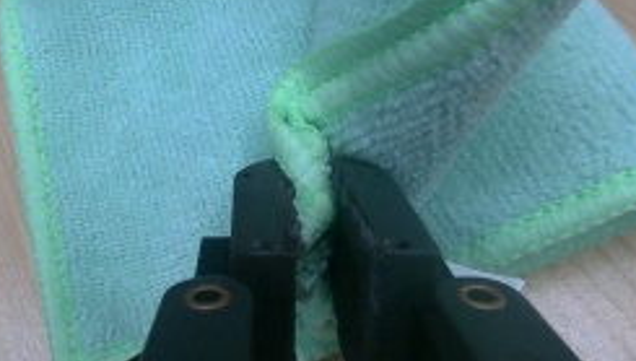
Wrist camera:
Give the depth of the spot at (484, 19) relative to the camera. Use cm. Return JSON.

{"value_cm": 8.4}

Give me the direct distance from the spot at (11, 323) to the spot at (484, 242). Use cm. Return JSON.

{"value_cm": 10.2}

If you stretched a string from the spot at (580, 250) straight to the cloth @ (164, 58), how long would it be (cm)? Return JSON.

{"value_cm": 10.4}

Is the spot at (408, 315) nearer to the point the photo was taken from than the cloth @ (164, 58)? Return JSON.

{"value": true}

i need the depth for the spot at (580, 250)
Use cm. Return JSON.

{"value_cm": 10.3}

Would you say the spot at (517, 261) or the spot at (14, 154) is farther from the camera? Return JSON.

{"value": "spot at (14, 154)"}

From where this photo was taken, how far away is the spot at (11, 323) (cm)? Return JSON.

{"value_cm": 12.2}

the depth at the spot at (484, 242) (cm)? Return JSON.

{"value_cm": 9.5}

